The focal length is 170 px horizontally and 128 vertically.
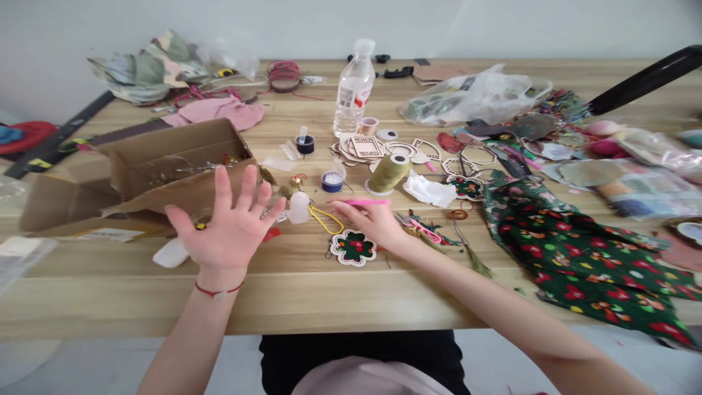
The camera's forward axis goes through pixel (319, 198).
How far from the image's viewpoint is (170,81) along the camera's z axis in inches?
19.44

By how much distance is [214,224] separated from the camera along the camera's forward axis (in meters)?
0.210

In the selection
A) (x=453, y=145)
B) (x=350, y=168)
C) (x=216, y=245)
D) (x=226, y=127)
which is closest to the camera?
(x=216, y=245)

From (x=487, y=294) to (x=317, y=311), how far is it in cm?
21.4

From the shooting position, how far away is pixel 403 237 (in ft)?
0.765

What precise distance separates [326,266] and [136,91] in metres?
0.812

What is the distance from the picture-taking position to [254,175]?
198 mm

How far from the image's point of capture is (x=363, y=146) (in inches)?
15.26

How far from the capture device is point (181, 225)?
0.205 m

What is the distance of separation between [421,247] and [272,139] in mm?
455

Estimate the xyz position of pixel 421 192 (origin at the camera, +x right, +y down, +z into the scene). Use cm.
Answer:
(20.9, -1.6, 34.9)

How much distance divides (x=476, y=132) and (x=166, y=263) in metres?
0.815

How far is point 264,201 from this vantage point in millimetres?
220

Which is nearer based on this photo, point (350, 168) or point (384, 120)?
point (350, 168)

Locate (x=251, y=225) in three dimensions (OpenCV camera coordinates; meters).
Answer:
(-0.086, 0.045, 0.214)

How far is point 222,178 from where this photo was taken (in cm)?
19.3

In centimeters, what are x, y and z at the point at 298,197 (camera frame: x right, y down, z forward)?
(-2.8, -0.2, 22.6)

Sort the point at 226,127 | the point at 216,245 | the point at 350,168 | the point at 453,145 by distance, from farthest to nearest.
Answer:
the point at 453,145 → the point at 350,168 → the point at 226,127 → the point at 216,245

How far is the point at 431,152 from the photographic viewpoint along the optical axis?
0.432 meters

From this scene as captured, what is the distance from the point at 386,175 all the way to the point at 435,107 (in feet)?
1.192

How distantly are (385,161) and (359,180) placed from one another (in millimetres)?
107

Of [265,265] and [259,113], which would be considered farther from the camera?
[259,113]
